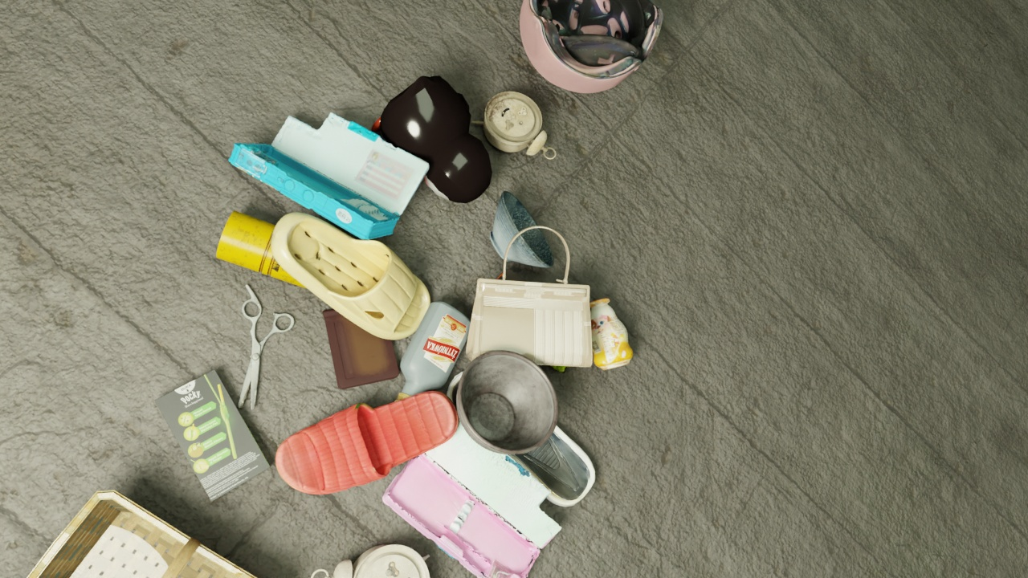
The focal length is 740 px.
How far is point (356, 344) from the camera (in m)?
1.04
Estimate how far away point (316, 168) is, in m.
0.99
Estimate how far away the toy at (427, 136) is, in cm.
109.4
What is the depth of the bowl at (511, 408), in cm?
100.5
